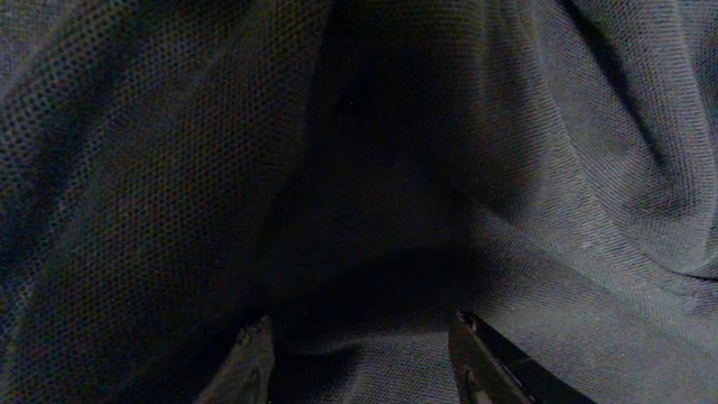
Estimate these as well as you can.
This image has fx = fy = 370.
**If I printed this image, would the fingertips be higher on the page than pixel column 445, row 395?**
yes

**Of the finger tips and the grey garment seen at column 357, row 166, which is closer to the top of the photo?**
the grey garment seen at column 357, row 166

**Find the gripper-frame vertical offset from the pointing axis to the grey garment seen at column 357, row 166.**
up: 4.1 cm

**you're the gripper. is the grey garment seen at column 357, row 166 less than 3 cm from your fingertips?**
no

